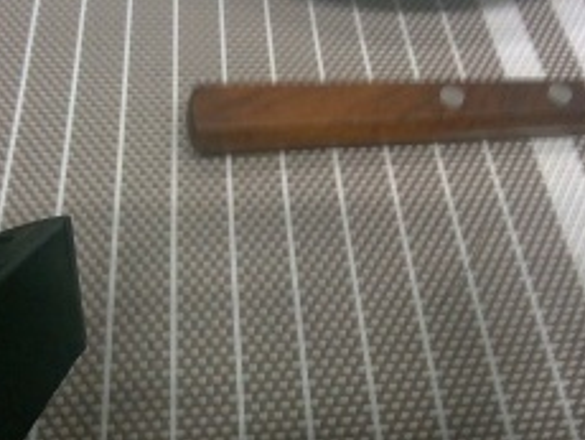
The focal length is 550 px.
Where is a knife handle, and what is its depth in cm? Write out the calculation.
Location: (385, 110)
Edges: (393, 85), (394, 143)
Span in pixels = sqrt((394 - 393)^2 + (143 - 85)^2) = 58 px
Physical span ≈ 1.4 cm
Distance = focal length * physical span / span in pixels = 550 * 1.4 / 58 = 13.3 cm
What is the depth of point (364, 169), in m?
0.13
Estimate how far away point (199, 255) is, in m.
0.12
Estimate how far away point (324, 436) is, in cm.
10.3
